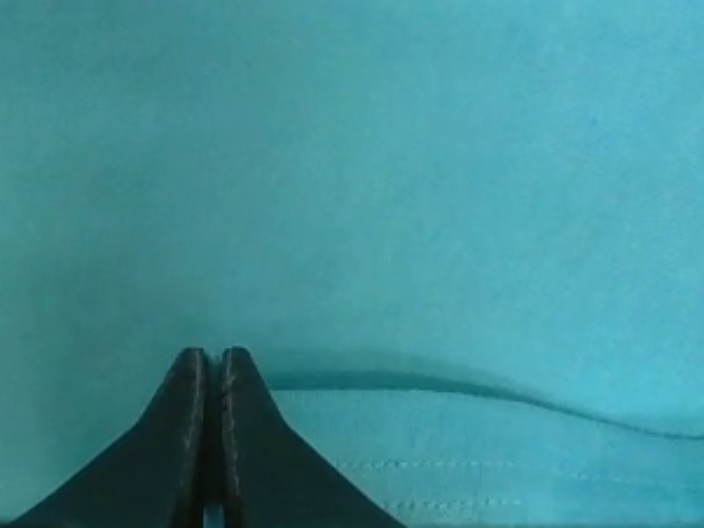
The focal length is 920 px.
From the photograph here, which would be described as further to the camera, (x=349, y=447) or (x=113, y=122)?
(x=349, y=447)

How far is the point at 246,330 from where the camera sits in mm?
160

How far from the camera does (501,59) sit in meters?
0.15

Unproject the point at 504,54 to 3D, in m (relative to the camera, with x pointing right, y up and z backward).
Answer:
(0.024, 0.034, -0.153)

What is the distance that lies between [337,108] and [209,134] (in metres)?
0.02

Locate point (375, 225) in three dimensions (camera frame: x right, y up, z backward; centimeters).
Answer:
(0.4, 0.7, -15.8)

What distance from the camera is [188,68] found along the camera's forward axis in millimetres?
144

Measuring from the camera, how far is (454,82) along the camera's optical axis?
0.15 metres

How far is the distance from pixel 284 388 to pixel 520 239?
0.05m

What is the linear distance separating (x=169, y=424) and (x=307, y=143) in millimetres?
61

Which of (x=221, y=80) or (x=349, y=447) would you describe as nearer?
(x=221, y=80)

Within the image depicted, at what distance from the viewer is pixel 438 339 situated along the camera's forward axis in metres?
0.17

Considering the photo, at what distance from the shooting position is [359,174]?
15.5 cm

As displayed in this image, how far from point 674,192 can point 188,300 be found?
0.280 feet

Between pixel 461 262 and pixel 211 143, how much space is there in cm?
4.8

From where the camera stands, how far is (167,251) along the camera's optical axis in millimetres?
153

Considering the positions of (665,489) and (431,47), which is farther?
(665,489)

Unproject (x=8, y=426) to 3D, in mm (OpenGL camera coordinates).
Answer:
(-61, -29, -158)

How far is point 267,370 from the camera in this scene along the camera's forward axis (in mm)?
163

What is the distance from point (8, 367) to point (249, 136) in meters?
0.06

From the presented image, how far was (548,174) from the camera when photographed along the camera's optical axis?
0.16 metres
